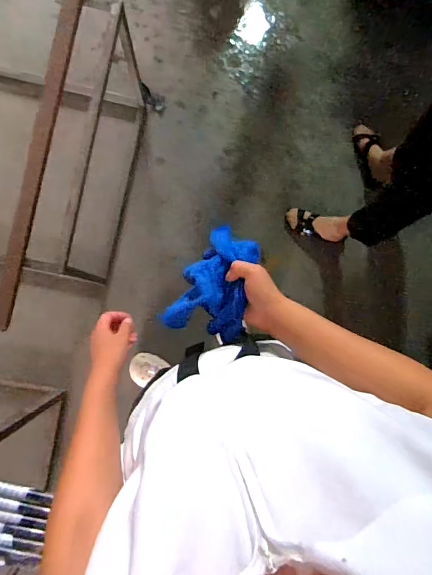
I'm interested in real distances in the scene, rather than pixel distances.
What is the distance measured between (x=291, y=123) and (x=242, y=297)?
1.136 meters

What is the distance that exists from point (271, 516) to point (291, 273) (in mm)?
1271

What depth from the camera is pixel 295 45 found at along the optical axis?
4.572 feet

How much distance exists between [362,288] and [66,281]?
1.049 m

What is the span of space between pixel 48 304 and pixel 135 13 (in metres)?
1.080

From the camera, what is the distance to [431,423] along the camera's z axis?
279 mm

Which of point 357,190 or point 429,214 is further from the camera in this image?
point 357,190

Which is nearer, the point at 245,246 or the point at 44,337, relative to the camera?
the point at 245,246

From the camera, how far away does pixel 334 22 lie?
136.4 cm

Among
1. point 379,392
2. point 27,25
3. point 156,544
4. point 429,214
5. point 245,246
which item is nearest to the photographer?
point 156,544

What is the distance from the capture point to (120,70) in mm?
1261

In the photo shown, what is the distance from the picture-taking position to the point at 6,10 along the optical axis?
125.3cm

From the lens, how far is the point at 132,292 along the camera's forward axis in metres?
1.452

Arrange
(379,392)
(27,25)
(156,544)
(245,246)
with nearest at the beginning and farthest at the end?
(156,544)
(379,392)
(245,246)
(27,25)

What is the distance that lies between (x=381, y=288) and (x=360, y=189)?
1.187 feet

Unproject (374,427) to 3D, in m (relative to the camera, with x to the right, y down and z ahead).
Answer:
(0.116, 0.103, 0.286)

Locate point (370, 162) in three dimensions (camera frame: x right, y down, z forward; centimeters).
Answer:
(52.6, -42.6, 132.8)

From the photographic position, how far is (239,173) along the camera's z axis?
5.214 feet

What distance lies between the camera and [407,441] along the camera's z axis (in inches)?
10.08

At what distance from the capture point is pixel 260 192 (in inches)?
61.38

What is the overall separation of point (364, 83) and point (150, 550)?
1460 mm

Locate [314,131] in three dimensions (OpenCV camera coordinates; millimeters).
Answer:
(352, -557, 1382)

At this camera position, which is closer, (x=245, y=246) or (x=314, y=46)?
(x=245, y=246)
